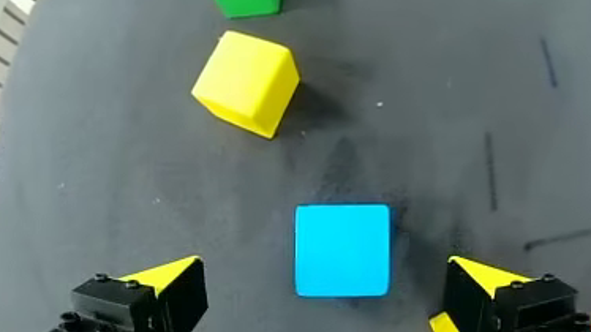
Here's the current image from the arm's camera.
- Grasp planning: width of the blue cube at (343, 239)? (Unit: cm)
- roughly 2.9 cm
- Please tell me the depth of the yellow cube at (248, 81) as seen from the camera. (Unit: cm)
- That's 11.7 cm.
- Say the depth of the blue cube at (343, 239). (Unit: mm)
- It's 101 mm away.
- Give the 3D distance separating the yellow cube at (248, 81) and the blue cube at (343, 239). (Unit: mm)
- It's about 64 mm.
